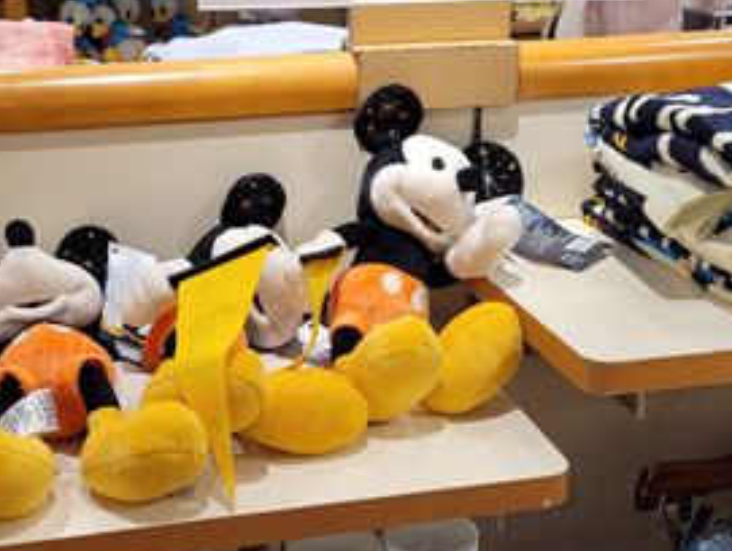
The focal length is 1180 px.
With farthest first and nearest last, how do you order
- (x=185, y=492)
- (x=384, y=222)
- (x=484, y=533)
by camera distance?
(x=484, y=533)
(x=384, y=222)
(x=185, y=492)

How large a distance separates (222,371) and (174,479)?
84 mm

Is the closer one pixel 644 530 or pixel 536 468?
pixel 536 468

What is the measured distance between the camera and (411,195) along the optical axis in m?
1.07

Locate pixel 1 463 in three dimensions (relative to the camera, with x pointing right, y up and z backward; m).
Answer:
(-0.25, -0.13, -0.80)

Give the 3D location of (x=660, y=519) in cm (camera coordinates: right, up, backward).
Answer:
(31, -26, -124)

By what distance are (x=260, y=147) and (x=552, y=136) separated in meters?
0.31

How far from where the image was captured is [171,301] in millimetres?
955

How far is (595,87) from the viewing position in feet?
3.97

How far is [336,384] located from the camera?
902 millimetres

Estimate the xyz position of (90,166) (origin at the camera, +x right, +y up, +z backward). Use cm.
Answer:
(-26, 10, -111)

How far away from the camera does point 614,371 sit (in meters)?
0.89

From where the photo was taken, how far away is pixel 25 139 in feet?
3.57

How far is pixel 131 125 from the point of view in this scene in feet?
3.63

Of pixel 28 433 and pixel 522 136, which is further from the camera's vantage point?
pixel 522 136

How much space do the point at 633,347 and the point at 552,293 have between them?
13 centimetres

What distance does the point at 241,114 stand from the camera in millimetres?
1124

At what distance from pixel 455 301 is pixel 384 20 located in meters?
0.29

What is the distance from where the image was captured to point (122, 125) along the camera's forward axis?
3.62 ft

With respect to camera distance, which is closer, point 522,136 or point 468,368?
point 468,368

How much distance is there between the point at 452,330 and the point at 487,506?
0.51ft

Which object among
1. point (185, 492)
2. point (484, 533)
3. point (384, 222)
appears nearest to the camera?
point (185, 492)

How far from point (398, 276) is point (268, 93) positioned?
221 millimetres
